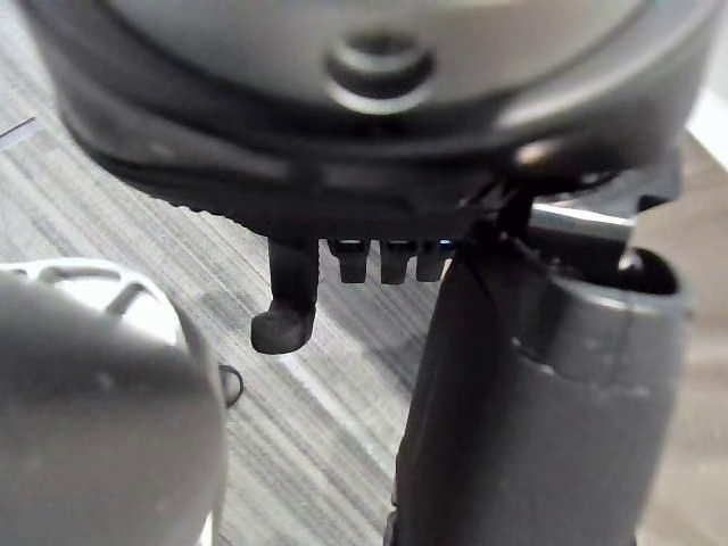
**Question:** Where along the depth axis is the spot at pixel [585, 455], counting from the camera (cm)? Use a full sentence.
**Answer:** Along the camera's viewing axis, the spot at pixel [585, 455] is 4.2 centimeters out.

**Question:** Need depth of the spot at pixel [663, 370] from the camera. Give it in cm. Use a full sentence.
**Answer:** Relative to the camera, the spot at pixel [663, 370] sits at a depth of 4.0 centimeters.

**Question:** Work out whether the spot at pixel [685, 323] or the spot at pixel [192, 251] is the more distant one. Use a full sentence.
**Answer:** Comparing the spot at pixel [192, 251] and the spot at pixel [685, 323], the more distant object is the spot at pixel [192, 251].

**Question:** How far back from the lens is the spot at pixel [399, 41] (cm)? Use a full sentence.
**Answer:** In camera coordinates, the spot at pixel [399, 41] has a depth of 4.0 centimeters.

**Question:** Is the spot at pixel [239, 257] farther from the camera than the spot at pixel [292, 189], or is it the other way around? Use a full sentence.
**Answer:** In terms of distance to the camera, between the spot at pixel [239, 257] and the spot at pixel [292, 189] the larger belongs to the spot at pixel [239, 257].

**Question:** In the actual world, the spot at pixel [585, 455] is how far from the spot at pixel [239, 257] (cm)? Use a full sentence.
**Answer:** The distance of the spot at pixel [585, 455] from the spot at pixel [239, 257] is about 64.2 centimeters.

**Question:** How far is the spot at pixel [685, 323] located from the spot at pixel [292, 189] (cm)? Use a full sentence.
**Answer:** Taking depth into account, the spot at pixel [685, 323] and the spot at pixel [292, 189] are 5.6 centimeters apart.

